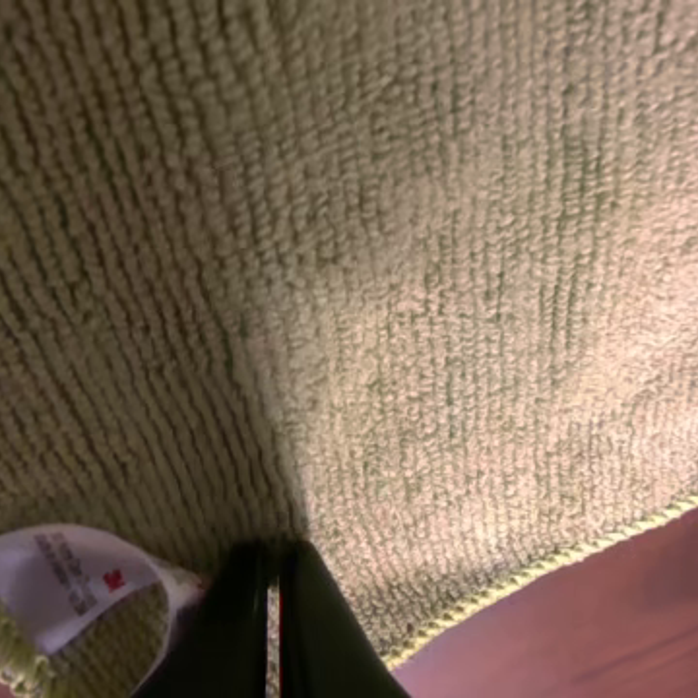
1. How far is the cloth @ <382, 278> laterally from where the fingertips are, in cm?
My estimate is 1.4 centimetres to the right.
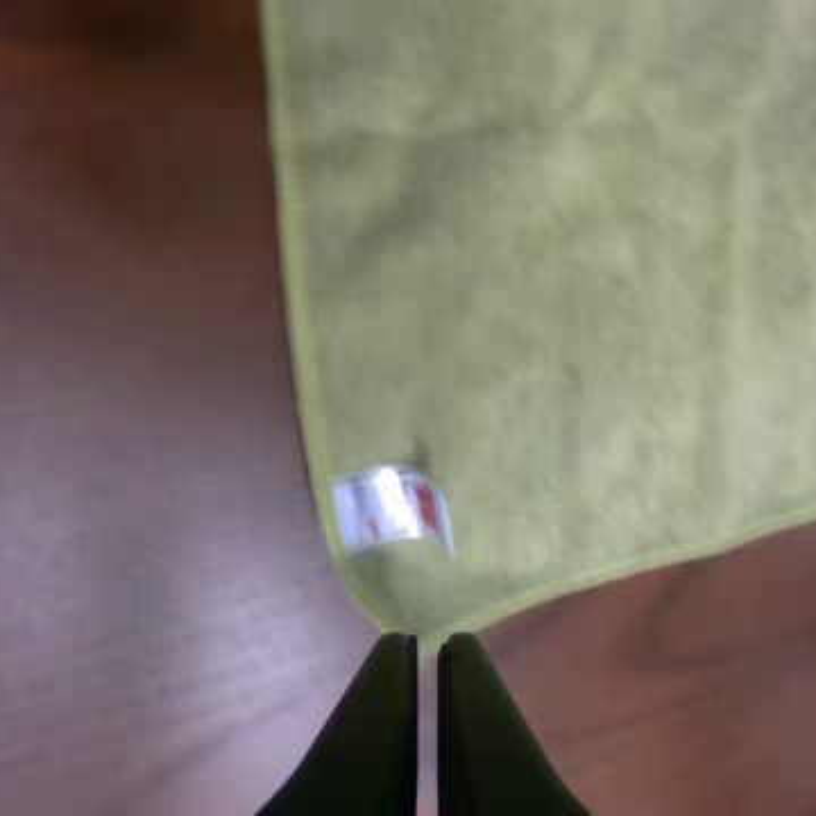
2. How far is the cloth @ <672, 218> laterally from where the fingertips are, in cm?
My estimate is 7.8 centimetres to the right.
